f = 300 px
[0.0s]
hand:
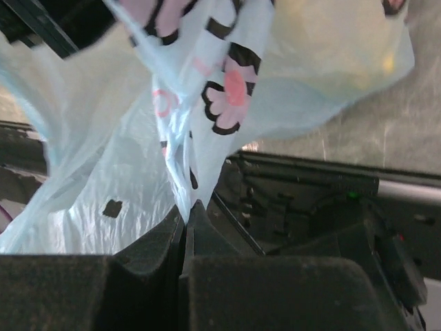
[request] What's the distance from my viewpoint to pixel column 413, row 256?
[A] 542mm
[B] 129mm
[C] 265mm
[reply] [C] 265mm
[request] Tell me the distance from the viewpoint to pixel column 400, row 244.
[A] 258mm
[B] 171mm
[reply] [B] 171mm
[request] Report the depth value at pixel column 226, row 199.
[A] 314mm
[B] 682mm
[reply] [A] 314mm
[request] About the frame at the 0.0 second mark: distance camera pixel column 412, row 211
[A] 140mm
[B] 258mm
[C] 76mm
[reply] [B] 258mm
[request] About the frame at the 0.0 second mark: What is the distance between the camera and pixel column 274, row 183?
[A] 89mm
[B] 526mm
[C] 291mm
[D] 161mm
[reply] [C] 291mm
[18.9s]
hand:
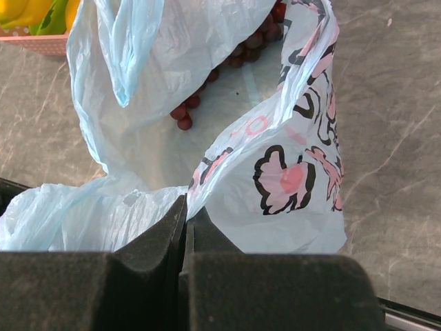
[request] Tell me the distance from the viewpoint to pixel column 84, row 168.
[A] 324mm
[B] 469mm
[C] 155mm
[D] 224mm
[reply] [B] 469mm
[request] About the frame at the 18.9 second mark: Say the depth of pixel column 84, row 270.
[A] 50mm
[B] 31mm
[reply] [B] 31mm
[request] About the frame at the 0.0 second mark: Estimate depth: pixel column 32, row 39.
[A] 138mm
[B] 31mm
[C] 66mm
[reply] [A] 138mm
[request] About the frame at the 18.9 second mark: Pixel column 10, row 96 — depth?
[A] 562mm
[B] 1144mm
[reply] [A] 562mm
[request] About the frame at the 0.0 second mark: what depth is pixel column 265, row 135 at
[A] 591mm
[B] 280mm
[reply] [B] 280mm
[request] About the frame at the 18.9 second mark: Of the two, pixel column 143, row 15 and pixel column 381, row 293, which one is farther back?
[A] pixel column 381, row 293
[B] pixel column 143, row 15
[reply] [A] pixel column 381, row 293
